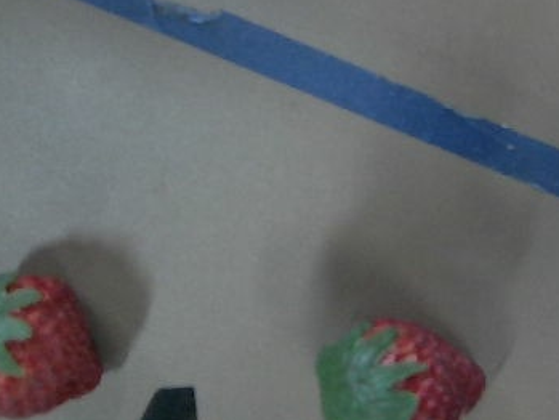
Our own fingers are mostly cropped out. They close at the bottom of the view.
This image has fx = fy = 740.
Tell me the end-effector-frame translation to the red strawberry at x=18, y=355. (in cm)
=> Left 8.3 cm, up 1.2 cm, back 0.4 cm
